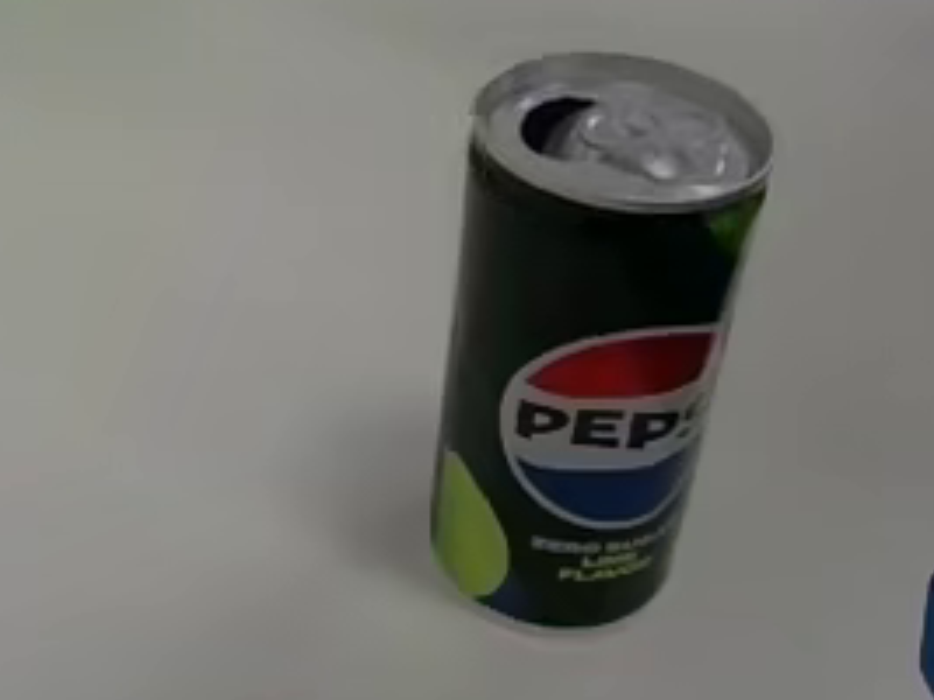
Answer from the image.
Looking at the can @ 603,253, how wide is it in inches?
1.9
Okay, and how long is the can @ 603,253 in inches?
4.4
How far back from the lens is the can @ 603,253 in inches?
8.8
